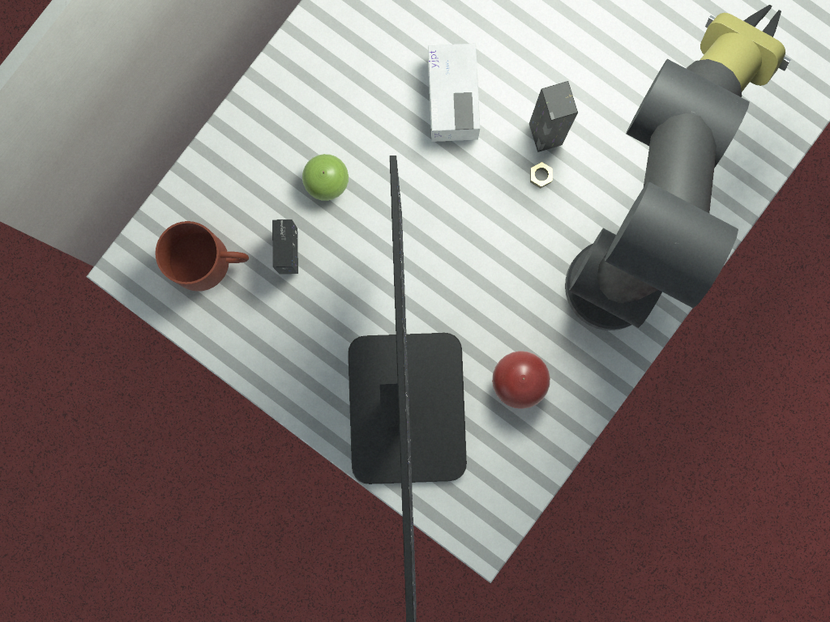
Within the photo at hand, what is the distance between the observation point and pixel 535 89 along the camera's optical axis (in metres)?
1.93

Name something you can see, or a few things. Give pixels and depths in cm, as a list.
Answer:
- box (553, 116): 171.8 cm
- mug (194, 256): 190.2 cm

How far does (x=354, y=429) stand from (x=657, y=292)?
0.49m

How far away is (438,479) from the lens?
186.4 centimetres

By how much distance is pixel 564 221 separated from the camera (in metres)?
1.91

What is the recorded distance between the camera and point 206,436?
277.1cm

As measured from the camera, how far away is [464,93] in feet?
6.08

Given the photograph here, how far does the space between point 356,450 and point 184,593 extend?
104.7cm

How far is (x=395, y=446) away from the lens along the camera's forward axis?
6.132 ft

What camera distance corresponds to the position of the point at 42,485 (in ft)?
9.07

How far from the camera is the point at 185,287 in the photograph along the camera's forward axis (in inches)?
74.17

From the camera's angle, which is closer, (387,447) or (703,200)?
(703,200)

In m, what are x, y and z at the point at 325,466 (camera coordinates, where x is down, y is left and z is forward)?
(0.341, 0.196, 2.764)

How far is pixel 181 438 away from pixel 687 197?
5.394 feet

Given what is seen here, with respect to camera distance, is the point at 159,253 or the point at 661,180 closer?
the point at 661,180

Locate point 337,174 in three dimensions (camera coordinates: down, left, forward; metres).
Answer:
(-0.200, 0.114, 1.857)

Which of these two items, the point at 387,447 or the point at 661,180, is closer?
the point at 661,180

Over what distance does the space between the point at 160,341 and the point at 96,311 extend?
0.16m
